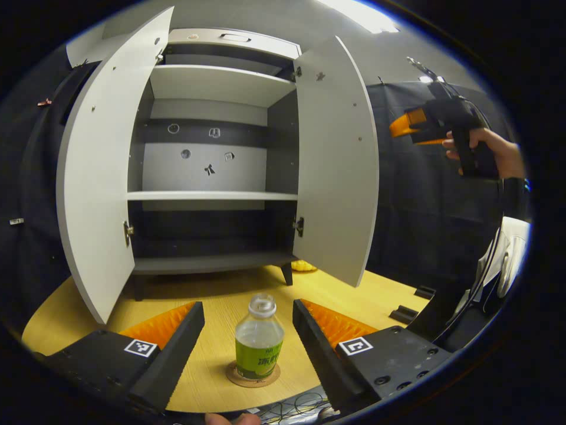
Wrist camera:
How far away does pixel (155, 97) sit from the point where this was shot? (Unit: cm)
About 47.8 centimeters from the camera.
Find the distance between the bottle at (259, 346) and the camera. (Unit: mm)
It's about 172 millimeters away.
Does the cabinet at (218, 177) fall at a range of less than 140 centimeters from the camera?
yes
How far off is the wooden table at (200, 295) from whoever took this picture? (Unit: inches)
Its depth is about 18.2 inches.
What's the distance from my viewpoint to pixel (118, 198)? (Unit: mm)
I'd say 266 millimeters.
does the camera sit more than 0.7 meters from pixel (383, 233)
yes
